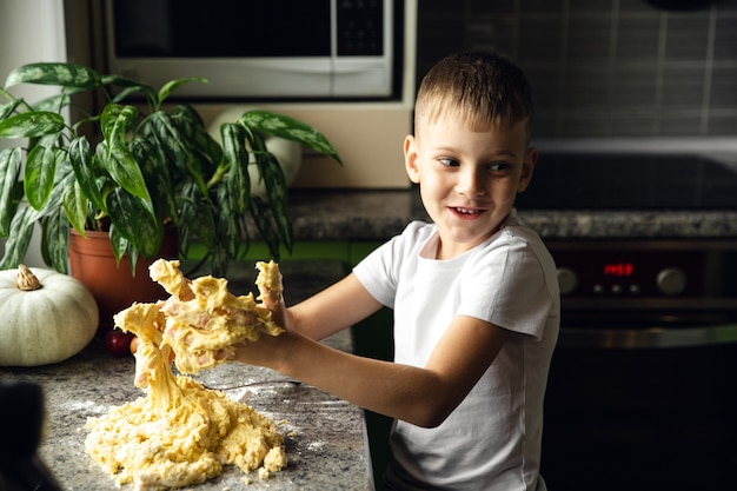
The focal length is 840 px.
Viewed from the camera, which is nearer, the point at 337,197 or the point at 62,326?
the point at 62,326

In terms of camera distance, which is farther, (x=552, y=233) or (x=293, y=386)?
(x=552, y=233)

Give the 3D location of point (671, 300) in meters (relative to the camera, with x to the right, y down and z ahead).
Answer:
(0.66, 0.12, 1.83)

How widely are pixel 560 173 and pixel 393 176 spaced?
46cm

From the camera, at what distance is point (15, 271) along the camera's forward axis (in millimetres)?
1275

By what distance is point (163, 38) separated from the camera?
6.59 ft

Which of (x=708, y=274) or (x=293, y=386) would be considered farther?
(x=708, y=274)

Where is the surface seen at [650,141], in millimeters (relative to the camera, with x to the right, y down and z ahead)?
(836, -307, 2484)

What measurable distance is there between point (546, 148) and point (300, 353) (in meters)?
1.66

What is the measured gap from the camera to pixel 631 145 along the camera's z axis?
8.15 ft

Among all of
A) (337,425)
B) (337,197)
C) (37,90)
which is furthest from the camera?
(337,197)

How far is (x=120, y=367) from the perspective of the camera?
124cm

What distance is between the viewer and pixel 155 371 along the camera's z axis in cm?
101

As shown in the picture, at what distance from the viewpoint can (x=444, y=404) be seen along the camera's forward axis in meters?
1.03

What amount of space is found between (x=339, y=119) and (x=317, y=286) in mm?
591

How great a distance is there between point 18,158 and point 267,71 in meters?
0.89

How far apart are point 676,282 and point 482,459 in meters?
0.84

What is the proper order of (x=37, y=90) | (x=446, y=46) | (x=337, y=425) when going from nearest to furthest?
(x=337, y=425)
(x=37, y=90)
(x=446, y=46)

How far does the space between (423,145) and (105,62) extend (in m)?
1.18

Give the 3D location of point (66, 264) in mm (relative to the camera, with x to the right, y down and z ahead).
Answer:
(-478, 30, 1327)

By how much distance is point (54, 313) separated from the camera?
1.21 m

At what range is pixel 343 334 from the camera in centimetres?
140

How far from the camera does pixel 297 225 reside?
5.97 feet
